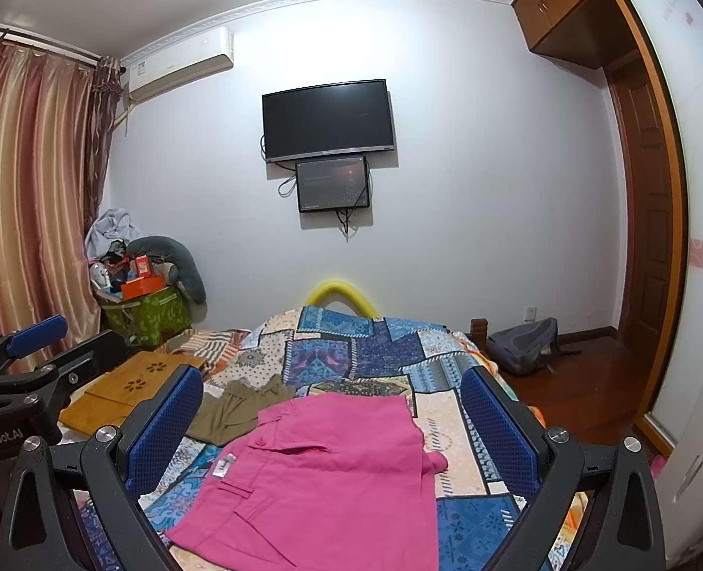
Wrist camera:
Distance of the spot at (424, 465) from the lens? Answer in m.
0.41 metres

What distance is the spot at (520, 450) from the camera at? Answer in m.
0.07 metres

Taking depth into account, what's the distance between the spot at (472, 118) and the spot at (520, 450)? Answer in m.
1.95 metres

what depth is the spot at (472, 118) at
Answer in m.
1.56 metres

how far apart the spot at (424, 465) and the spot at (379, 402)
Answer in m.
0.21 metres

